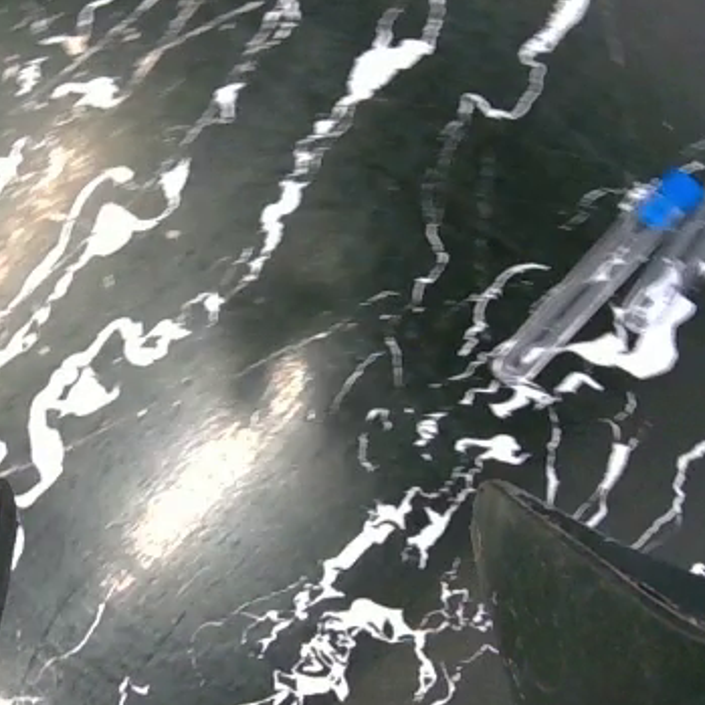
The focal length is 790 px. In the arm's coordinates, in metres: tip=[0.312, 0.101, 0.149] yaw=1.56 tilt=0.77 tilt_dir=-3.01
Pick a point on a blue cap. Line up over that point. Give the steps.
Blue cap: pixel (679, 192)
Going straight down, the gripper lands at: (298, 403)
Gap right in the picture ≈ 0.121 m
Gap up in the picture ≈ 0.068 m
Picture right, in the arm's axes = (cos(yaw), sin(yaw)) = (cos(1.56), sin(1.56)) = (0.011, 1.000)
Picture up, in the arm's axes = (-sin(yaw), cos(yaw)) = (-1.000, 0.011)
Move = gap right × picture right + gap up × picture up = 0.121 × (0.011, 1.000) + 0.068 × (-1.000, 0.011) = (-0.067, 0.122) m
Goal = tip + move = (0.312, 0.101) + (-0.067, 0.122) = (0.245, 0.223) m
Distance to move = √((-0.067)² + 0.122²) = 0.139 m
Lined up before moving (within 0.02 m)? 0.139 ≥ 0.02, so no
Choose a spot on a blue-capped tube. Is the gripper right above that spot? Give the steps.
Blue-capped tube: pixel (621, 251)
Going straight down, the gripper lands at: (298, 403)
Gap right in the picture ≈ 0.107 m
Gap up in the picture ≈ 0.051 m
Picture right, in the arm's axes = (cos(yaw), sin(yaw)) = (cos(1.56), sin(1.56)) = (0.011, 1.000)
Picture up, in the arm's axes = (-sin(yaw), cos(yaw)) = (-1.000, 0.011)
Move = gap right × picture right + gap up × picture up = 0.107 × (0.011, 1.000) + 0.051 × (-1.000, 0.011) = (-0.050, 0.108) m
Goal = tip + move = (0.312, 0.101) + (-0.050, 0.108) = (0.262, 0.209) m
Distance to move = √((-0.050)² + 0.108²) = 0.119 m
Lined up (within 0.02 m)? 0.119 ≥ 0.02, so no
